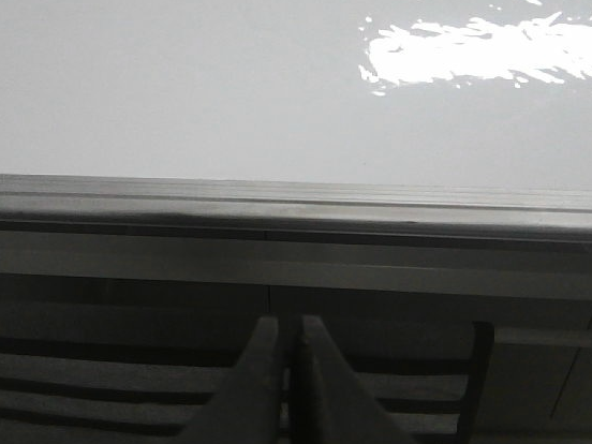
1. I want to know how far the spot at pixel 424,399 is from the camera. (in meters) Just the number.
0.388
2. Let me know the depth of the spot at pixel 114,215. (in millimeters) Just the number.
253
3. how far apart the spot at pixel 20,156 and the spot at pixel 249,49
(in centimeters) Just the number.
12.9
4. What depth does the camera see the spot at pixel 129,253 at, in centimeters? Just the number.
27.0
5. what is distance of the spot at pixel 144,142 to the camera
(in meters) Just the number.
0.265
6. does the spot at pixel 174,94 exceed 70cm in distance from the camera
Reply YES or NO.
NO
